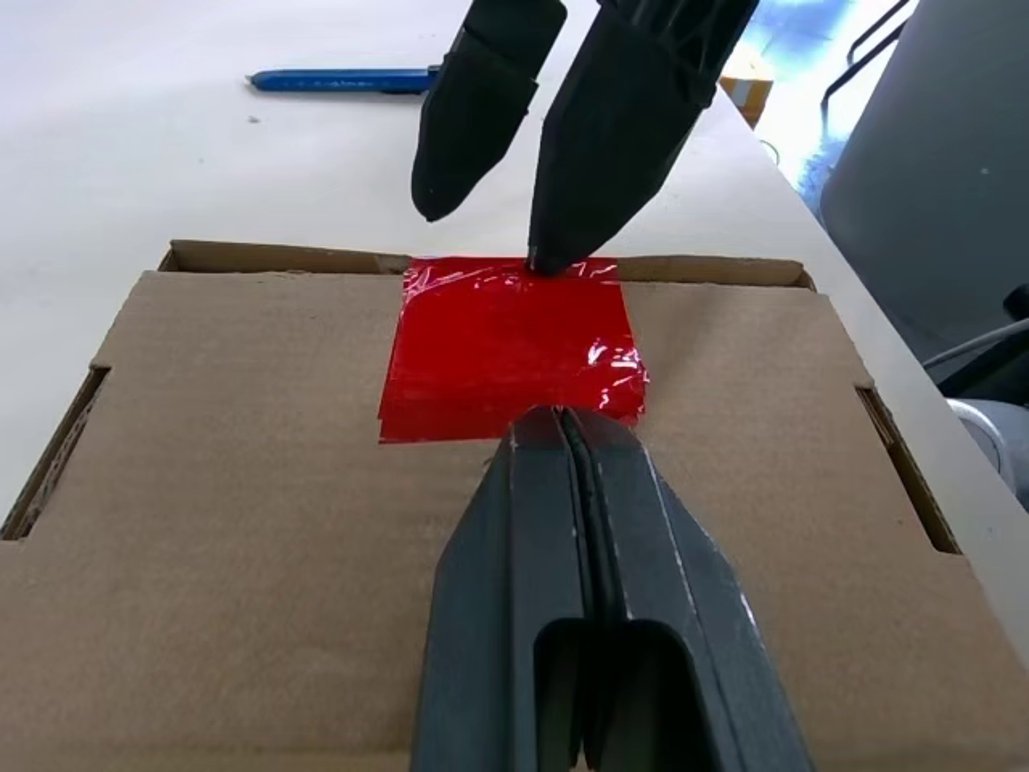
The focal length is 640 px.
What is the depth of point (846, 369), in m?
0.12
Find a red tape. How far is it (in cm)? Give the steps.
Location: (494, 341)
Endpoints: (393, 349), (635, 349)
Size in pixels = 635 − 393 = 242 px
Physical size ≈ 4.4 cm
Distance = focal length × physical size ÷ size in pixels = 640 × 4.4 ÷ 242 = 11.6 cm
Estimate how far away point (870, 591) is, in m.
0.09
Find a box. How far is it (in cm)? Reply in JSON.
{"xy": [219, 550], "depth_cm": 9.4}
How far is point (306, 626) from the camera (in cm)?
8.6
